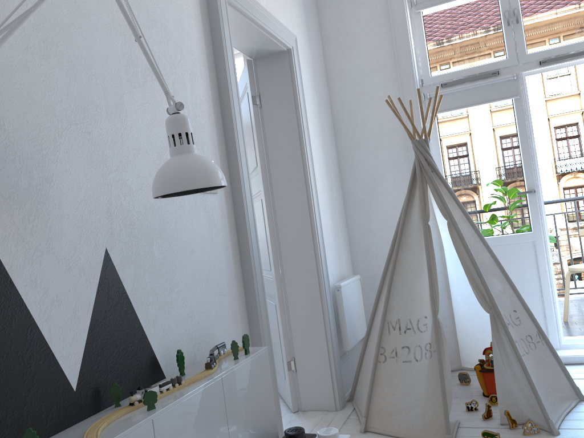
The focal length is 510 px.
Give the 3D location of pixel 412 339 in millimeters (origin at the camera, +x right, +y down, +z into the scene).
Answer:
(602, 581, 2537)

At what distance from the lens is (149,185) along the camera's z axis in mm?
1588

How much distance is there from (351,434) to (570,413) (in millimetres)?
1038

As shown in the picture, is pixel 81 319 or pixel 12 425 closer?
pixel 12 425

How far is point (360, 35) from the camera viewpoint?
3552 mm

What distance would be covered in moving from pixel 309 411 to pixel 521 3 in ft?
9.48

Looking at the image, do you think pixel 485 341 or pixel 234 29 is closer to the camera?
pixel 234 29

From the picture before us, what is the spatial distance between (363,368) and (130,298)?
182cm

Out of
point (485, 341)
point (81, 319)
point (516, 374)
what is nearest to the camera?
point (81, 319)

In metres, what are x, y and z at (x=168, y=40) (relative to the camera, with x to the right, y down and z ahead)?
(-0.44, -0.65, 1.80)

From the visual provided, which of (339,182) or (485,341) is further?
(339,182)

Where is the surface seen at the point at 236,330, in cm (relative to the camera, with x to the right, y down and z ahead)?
(-21, 42, 197)

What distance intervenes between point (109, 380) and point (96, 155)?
0.60 m

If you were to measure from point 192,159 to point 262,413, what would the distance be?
912mm

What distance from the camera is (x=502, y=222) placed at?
11.0ft

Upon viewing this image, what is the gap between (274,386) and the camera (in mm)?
2101

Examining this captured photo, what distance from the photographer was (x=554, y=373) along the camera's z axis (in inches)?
99.5

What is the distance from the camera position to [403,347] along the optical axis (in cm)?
255

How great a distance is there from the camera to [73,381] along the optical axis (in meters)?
1.22

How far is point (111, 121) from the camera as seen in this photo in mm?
1466

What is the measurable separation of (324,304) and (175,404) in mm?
1632

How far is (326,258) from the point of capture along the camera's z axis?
2.94 metres

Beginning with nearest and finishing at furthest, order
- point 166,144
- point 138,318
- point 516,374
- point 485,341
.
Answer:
point 138,318 < point 166,144 < point 516,374 < point 485,341
